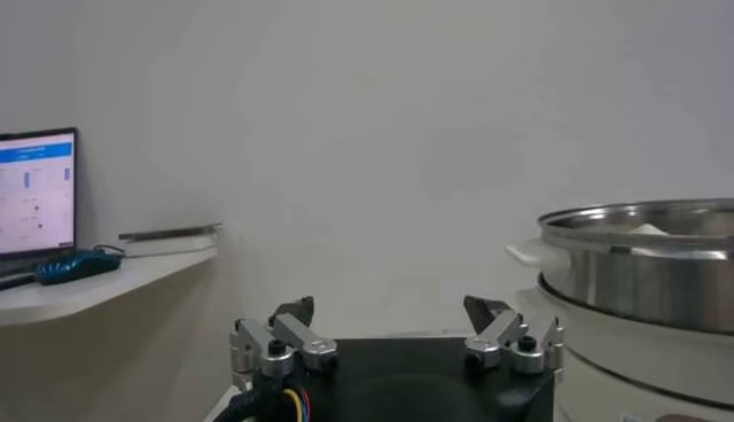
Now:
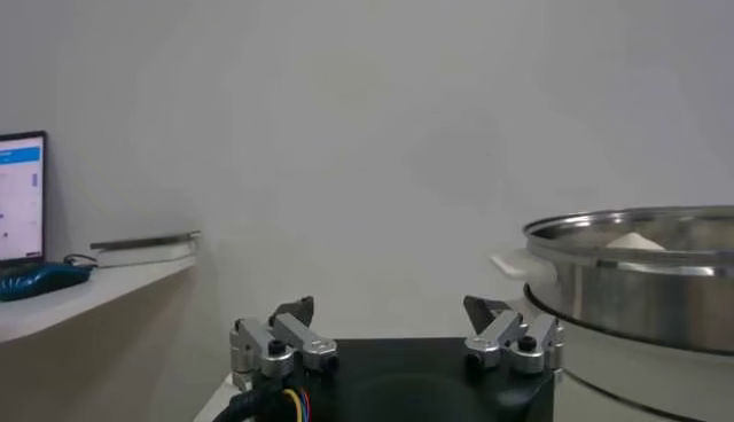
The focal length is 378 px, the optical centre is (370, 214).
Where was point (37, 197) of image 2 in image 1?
[69, 190]
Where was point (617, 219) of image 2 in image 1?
[631, 212]
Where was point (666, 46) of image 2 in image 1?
[683, 42]
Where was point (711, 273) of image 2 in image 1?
[723, 257]
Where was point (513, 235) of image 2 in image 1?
[522, 231]
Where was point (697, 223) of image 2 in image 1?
[712, 215]
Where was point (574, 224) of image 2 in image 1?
[588, 216]
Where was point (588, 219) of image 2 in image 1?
[603, 212]
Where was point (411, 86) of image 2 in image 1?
[426, 83]
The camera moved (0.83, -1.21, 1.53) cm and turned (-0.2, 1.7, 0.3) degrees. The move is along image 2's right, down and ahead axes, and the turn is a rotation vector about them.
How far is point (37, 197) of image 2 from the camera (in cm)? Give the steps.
In image 1: (69, 190)
Lens distortion: small
With the camera's turn undone = (69, 190) rotated by (0.2, -1.7, -0.3) degrees = (50, 190)
Parallax in x = 50 − 37 = 13 px
Pixels from centre = 50 − 370 = -320 px
Depth = (focal length × move right − pixels from centre × move ahead) / parallax = (378 × 0.83 − (-320) × 1.53) / 13 = (313.74 − (-489.6)) / 13 = 803.34 / 13 = 61.8 cm
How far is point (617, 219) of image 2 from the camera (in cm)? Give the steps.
In image 1: (631, 212)
Lens distortion: small
With the camera's turn undone = (631, 212) rotated by (0.2, -1.7, -0.3) degrees = (615, 209)
Parallax in y = 209 − 219 = -10 px
Pixels from centre = 209 − 214 = -5 px
Depth = (focal length × move down − pixels from centre × move ahead) / parallax = (378 × (-1.21) − (-5) × 1.53) / (-10) = (-457.38 − (-7.65)) / (-10) = -449.73 / (-10) = 45.0 cm
